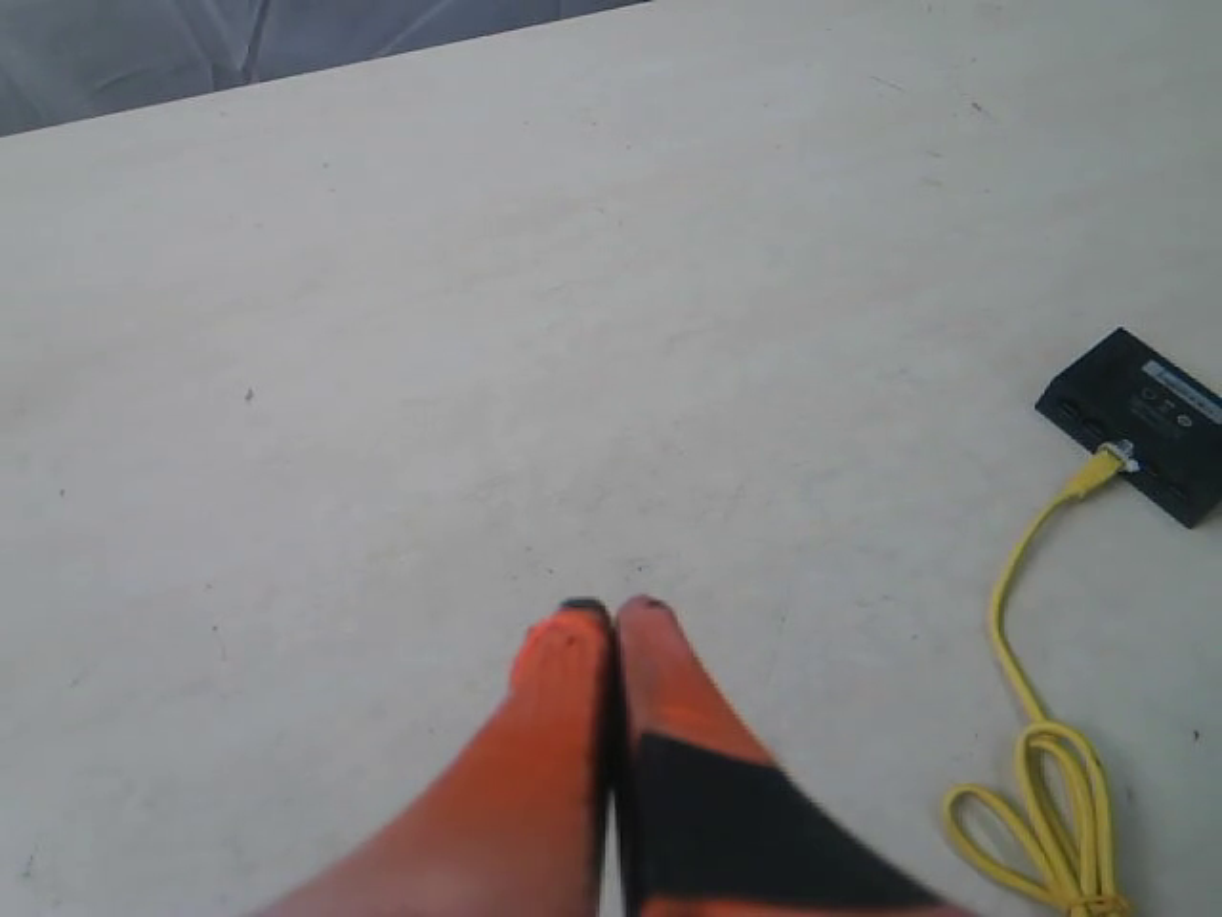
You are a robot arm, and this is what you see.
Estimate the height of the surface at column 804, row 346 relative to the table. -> 0.0 cm.
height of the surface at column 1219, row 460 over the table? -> 2.6 cm.
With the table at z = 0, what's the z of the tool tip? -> 24.0 cm.
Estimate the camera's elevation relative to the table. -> 35.5 cm.
